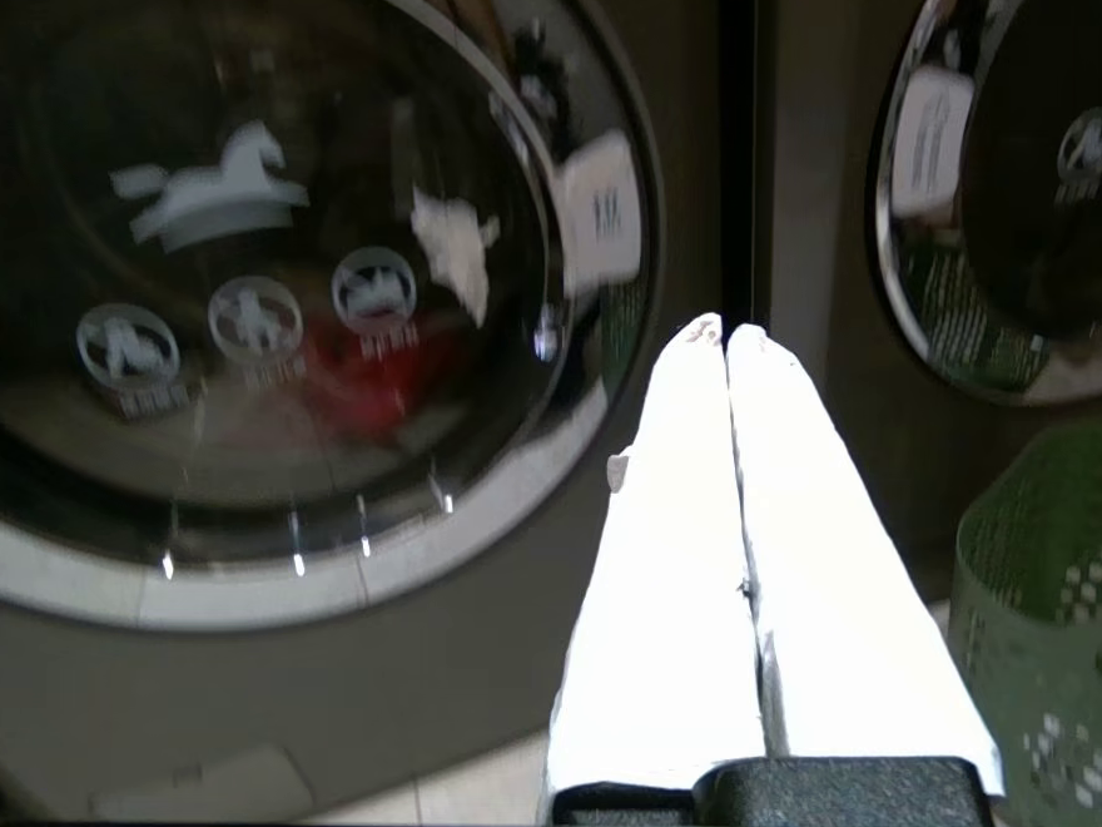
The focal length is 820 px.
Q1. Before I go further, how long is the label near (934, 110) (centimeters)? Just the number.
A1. 10.1

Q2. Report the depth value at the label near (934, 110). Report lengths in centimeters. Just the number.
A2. 56.4

